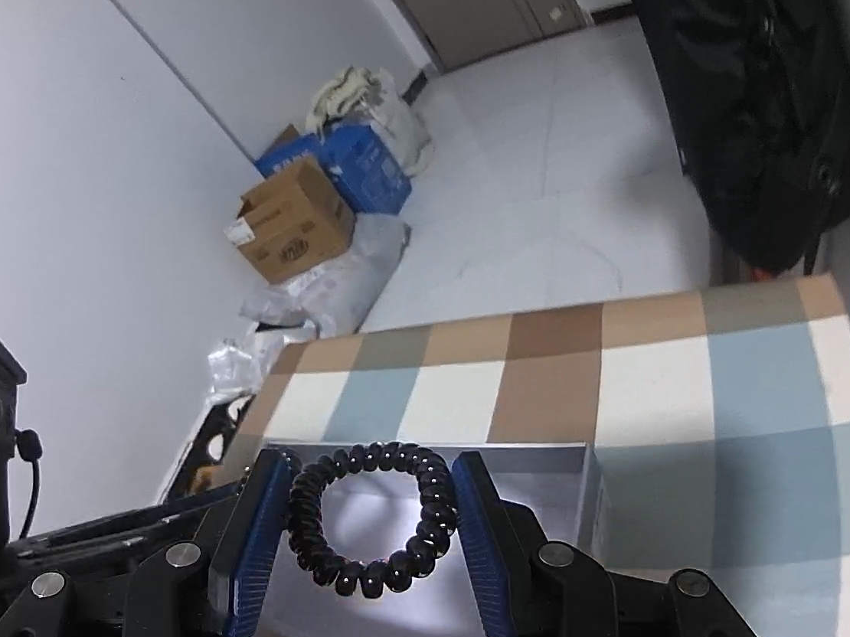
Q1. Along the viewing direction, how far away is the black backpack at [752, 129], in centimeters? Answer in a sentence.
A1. Along the camera's viewing axis, the black backpack at [752, 129] is 24.7 cm out.

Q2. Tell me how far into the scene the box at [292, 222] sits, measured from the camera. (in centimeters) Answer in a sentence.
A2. Along the camera's viewing axis, the box at [292, 222] is 113.7 cm out.

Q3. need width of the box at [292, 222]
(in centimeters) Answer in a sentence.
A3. Measured across, the box at [292, 222] comes to 29.8 cm.

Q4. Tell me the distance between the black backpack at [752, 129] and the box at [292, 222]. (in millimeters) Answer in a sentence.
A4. Taking depth into account, the black backpack at [752, 129] and the box at [292, 222] are 1024 mm apart.

